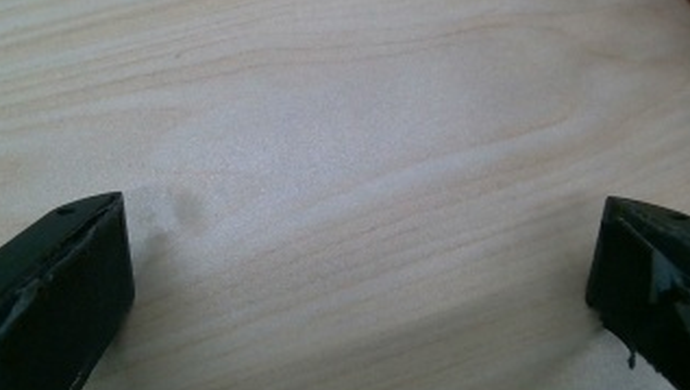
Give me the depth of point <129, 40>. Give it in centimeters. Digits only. 11.4
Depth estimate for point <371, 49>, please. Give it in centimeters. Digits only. 11.6
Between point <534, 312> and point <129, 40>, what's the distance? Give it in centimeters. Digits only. 11.3
